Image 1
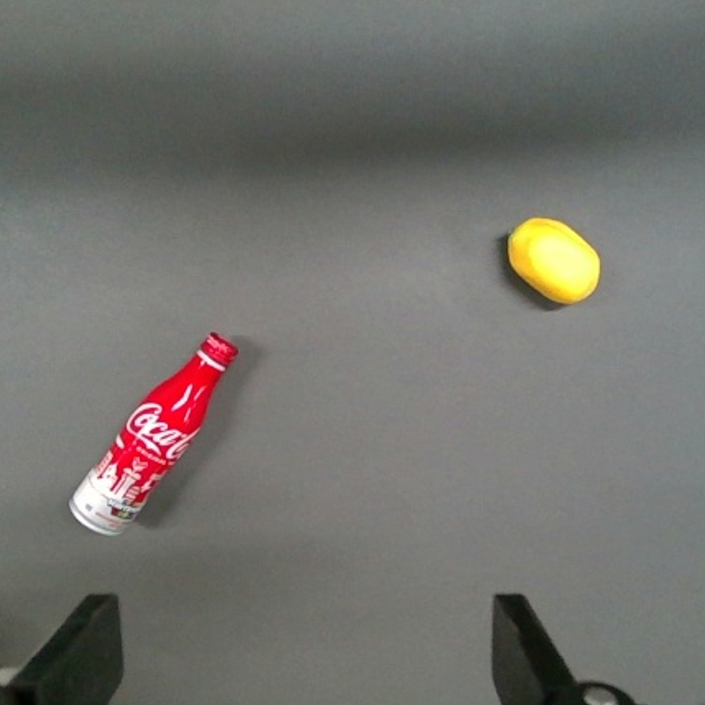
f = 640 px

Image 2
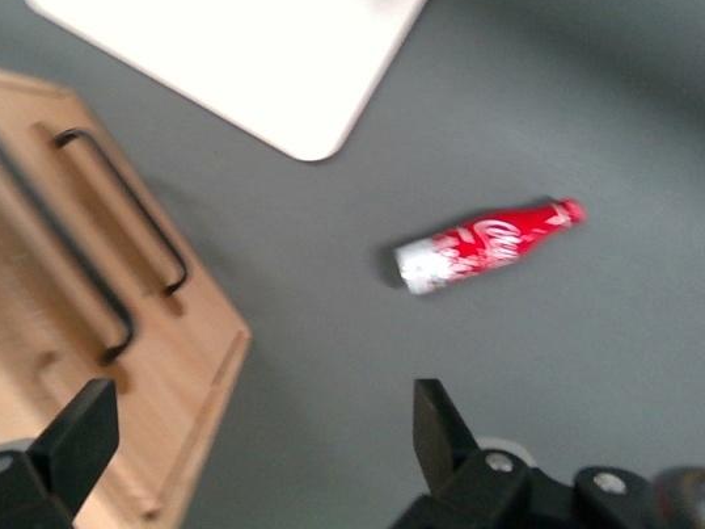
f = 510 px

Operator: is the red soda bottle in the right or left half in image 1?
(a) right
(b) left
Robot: b
